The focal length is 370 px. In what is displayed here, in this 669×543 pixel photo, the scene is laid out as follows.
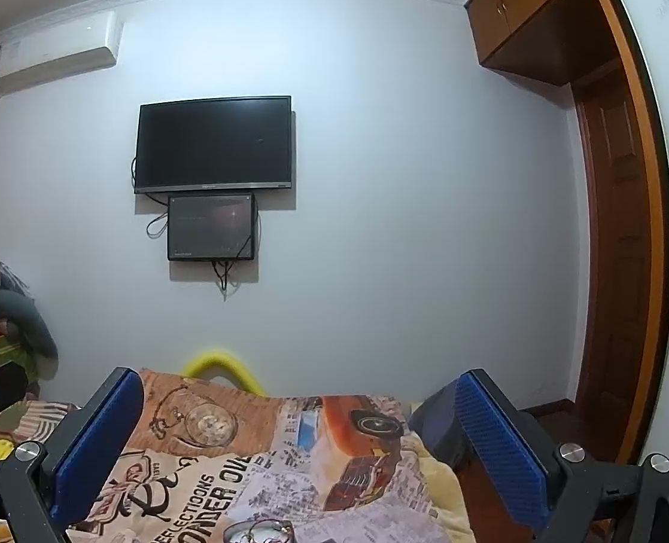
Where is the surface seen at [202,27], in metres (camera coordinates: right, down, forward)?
(-0.665, -1.306, 1.561)

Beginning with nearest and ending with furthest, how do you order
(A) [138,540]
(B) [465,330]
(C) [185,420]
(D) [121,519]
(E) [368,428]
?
(A) [138,540]
(D) [121,519]
(C) [185,420]
(E) [368,428]
(B) [465,330]

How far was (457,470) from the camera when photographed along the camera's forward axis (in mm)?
1502

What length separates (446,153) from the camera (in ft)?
5.775

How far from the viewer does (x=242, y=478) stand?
569mm

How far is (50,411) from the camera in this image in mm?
945

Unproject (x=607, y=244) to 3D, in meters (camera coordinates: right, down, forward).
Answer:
(1.558, -0.148, 1.671)

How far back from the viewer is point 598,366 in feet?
5.601

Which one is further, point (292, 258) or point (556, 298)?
point (556, 298)

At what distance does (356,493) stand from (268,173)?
4.400 feet

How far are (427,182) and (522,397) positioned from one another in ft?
4.484

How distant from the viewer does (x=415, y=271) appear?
5.765 feet

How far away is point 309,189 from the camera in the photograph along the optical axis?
5.486 feet

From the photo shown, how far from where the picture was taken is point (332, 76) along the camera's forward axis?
1.669 m

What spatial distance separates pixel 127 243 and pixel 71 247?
33.5cm

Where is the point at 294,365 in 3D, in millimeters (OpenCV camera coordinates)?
(-185, 443, 1694)

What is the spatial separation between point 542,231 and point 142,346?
220.4 centimetres

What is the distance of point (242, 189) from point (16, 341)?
1373mm

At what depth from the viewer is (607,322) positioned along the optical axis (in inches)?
65.26

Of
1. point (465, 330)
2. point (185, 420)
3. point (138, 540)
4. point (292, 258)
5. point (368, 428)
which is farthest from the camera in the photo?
point (465, 330)

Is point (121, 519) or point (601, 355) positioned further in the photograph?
point (601, 355)

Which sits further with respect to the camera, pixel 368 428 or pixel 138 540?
pixel 368 428

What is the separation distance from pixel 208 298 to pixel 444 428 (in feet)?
4.029
